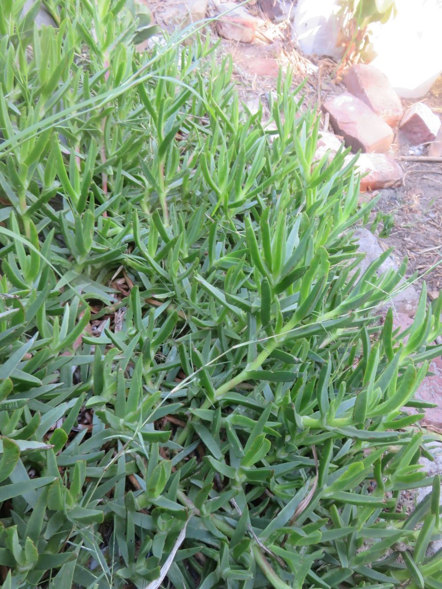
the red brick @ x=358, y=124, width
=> 96 mm
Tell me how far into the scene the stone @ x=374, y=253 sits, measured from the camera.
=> 991 mm
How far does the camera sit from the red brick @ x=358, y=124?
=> 1380 mm
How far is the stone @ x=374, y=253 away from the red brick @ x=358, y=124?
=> 511 mm
